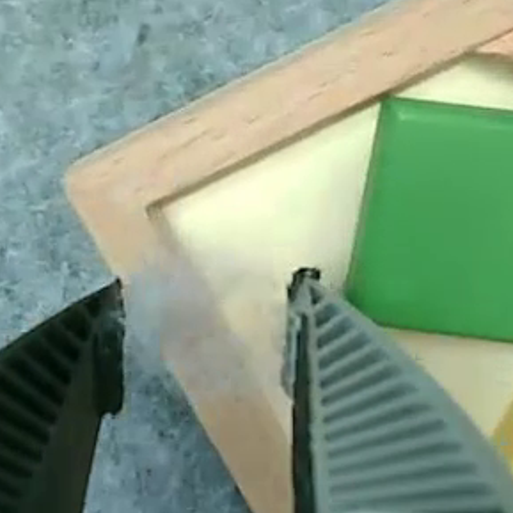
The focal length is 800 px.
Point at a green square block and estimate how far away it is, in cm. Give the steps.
Location: (489, 206)
Endpoints: (475, 335), (503, 110)
Size in pixels = √((503 - 475)² + (335 - 110)²) = 227 px
True size ≈ 3.5 cm
Depth = focal length · true size / size in pixels = 800 · 3.5 / 227 = 12.3 cm
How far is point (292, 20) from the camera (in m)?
0.122
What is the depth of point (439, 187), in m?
0.119
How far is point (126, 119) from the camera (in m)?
0.128
